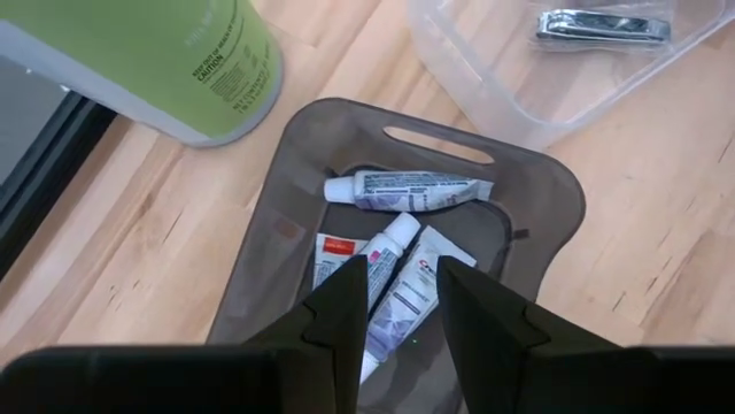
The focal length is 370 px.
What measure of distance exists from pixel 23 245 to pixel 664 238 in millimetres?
437

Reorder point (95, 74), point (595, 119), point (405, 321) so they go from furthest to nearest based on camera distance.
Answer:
1. point (595, 119)
2. point (405, 321)
3. point (95, 74)

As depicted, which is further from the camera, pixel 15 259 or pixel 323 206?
pixel 15 259

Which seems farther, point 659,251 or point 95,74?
point 659,251

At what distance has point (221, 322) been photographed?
0.556ft

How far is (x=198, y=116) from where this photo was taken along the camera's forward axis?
224mm

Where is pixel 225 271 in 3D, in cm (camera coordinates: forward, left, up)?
(25.2, 9.9, -4.2)

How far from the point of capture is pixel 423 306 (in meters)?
0.21

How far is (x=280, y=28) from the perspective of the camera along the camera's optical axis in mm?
273

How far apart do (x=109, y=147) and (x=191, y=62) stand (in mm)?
139

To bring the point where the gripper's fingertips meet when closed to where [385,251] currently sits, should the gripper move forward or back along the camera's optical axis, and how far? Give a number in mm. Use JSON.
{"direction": "forward", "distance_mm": 109}

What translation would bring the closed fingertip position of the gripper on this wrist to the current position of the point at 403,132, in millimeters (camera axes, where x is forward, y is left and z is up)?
(77, -6, 58)

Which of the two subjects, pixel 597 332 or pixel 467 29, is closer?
pixel 597 332

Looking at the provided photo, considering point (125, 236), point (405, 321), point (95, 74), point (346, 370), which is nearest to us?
point (346, 370)

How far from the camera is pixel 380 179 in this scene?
224 mm

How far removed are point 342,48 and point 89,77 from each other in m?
0.16

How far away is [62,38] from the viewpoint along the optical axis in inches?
5.56

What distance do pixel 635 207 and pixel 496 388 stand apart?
0.698ft

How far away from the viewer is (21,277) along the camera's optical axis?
0.885 feet

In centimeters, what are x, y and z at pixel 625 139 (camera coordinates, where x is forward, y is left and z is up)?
(23.1, -16.0, 4.4)

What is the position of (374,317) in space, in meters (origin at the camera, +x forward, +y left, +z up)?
(0.214, -0.003, -0.062)

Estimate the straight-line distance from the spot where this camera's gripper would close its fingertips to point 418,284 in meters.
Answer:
0.11

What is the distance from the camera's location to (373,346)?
21.0 cm

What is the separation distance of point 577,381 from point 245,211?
0.787 feet

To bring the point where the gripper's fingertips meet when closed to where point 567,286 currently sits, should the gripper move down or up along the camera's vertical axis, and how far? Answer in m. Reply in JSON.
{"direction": "down", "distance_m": 0.027}

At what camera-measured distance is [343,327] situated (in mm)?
69

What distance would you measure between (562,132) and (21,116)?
39.1 cm
